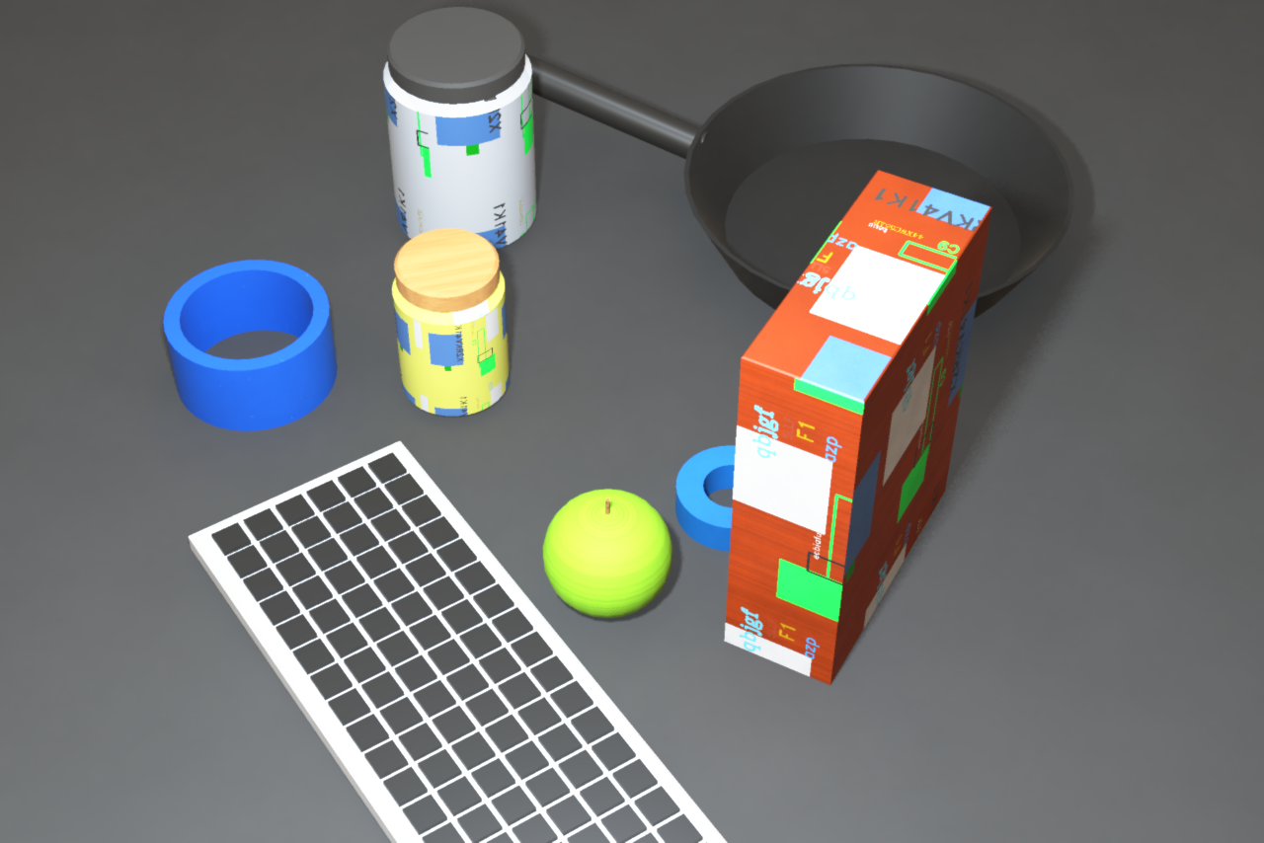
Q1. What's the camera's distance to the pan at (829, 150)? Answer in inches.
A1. 54.0 inches.

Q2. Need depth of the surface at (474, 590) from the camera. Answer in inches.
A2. 42.9 inches.

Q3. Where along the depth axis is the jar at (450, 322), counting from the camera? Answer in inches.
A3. 45.0 inches.

